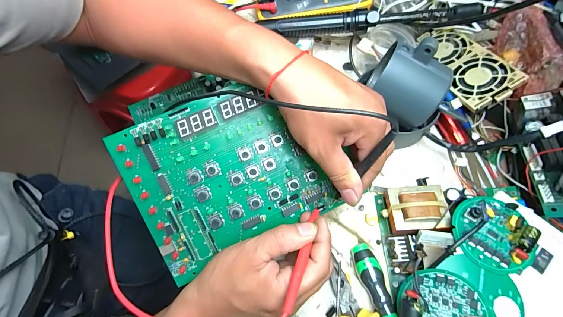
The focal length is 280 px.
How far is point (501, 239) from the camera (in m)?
0.255
